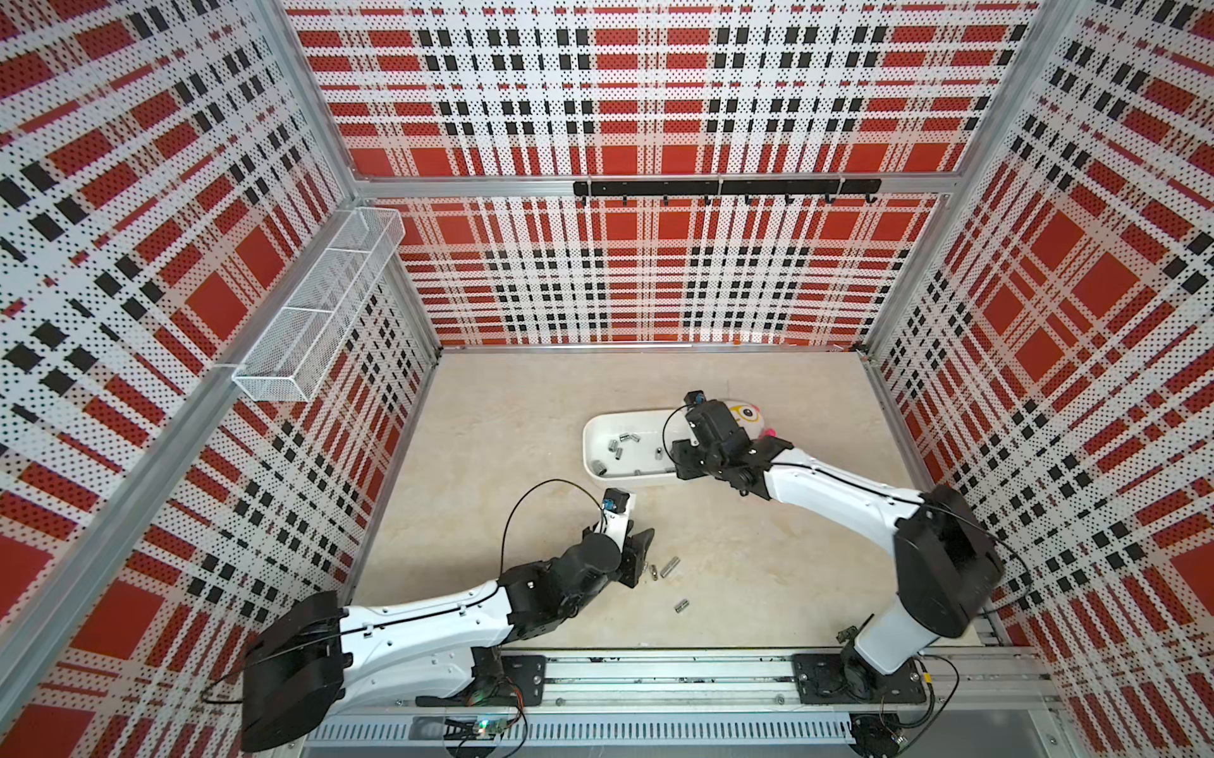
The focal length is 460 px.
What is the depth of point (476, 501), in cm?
96.8
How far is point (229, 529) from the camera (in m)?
0.647
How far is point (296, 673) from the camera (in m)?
0.421
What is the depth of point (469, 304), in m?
1.187
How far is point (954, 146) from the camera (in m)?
0.882
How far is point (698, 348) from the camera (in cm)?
131.6
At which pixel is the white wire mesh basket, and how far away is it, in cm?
(289, 362), 69.5 cm
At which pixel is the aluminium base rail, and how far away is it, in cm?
(951, 705), 69.3 cm
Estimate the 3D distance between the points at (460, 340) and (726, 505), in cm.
82.8
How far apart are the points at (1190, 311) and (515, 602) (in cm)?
89.0
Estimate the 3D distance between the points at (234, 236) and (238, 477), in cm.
34.4
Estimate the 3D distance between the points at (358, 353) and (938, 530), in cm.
103.6
